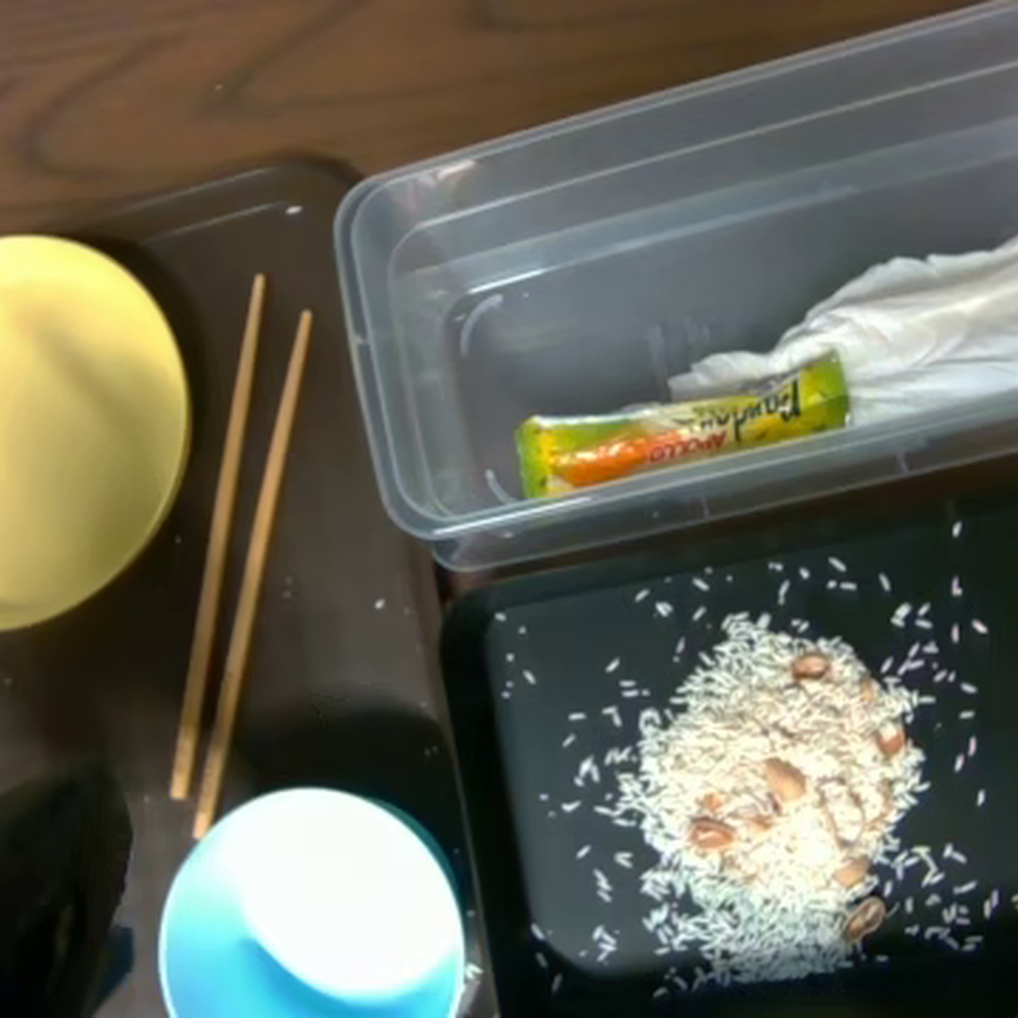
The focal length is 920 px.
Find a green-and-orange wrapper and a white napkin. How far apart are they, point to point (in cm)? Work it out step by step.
Green-and-orange wrapper: at (578, 451), depth ≈ 37.1 cm
White napkin: at (954, 326), depth ≈ 36.3 cm
Offset across the image ≈ 15.7 cm
Depth offset = 37.1 − 36.3 = 0.8 cm
Distance = √(offset across the image² + depth offset²) = √(15.7² + 0.8²) = 15.7 cm
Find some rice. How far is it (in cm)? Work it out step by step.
Position in the image: (759, 914)
Edges: (700, 954), (828, 640)
Size in pixels = √((828 − 700)² + (954 − 640)²) = 339 px
True size ≈ 13.5 cm
Depth = focal length × true size / size in pixels = 920 × 13.5 / 339 = 36.6 cm
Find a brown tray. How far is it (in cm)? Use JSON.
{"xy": [60, 691], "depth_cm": 41.8}
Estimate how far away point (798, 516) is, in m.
0.384
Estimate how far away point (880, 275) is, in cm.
36.7
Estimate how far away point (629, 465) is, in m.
0.370
